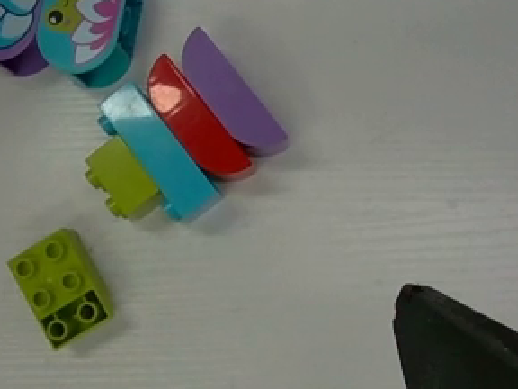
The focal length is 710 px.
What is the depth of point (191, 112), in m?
0.31
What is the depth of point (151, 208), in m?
0.33
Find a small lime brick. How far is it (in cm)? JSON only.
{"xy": [54, 274], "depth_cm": 32.3}
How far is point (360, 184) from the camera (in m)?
0.32
